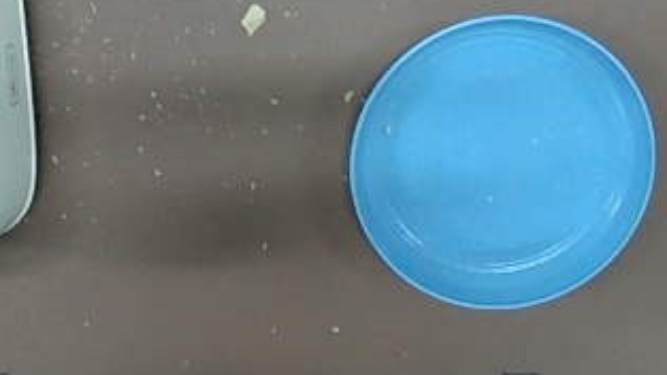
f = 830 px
<question>Does the blue plate seen at x=501, y=175 have a width smaller than 10 cm?</question>
<answer>Nope.</answer>
<question>right or left: to end up in the horizontal centre of the frame, which way does the blue plate seen at x=501, y=175 move?</question>
<answer>Left.</answer>
